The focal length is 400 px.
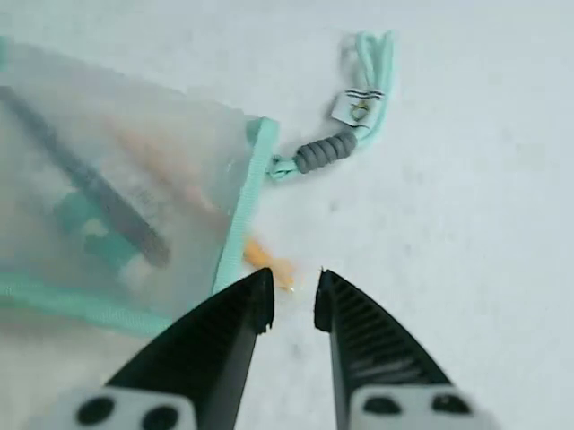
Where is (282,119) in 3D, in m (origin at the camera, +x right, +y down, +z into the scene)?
(-0.009, -0.069, 0.291)

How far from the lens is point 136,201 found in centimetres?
25.8

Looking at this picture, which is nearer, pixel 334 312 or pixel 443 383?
pixel 443 383

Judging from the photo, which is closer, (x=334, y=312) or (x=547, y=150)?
(x=334, y=312)

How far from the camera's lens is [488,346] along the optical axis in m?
0.276

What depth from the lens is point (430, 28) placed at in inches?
13.07

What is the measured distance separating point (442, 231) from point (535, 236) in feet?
0.243

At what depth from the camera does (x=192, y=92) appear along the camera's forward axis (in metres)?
0.284

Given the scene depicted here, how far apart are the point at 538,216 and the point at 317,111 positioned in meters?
0.184

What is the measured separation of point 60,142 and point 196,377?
231 mm

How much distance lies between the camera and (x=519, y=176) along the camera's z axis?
0.312 meters

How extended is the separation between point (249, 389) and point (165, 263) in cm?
9.2

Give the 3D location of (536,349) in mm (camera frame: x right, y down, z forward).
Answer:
(167, 93, 280)

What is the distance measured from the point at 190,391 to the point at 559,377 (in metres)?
0.292

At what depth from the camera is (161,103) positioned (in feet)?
0.913

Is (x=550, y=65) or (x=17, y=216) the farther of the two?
(x=550, y=65)

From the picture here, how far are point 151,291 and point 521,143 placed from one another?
0.294 meters

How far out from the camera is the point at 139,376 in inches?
3.32

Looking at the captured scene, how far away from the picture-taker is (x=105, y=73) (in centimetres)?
27.6

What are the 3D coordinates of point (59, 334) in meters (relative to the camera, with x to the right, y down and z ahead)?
(-0.137, 0.069, 0.236)

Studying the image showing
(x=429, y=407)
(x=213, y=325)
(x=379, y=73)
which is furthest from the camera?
(x=379, y=73)

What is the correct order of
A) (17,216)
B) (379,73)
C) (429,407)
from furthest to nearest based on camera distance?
1. (379,73)
2. (17,216)
3. (429,407)

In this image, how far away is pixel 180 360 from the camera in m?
0.091
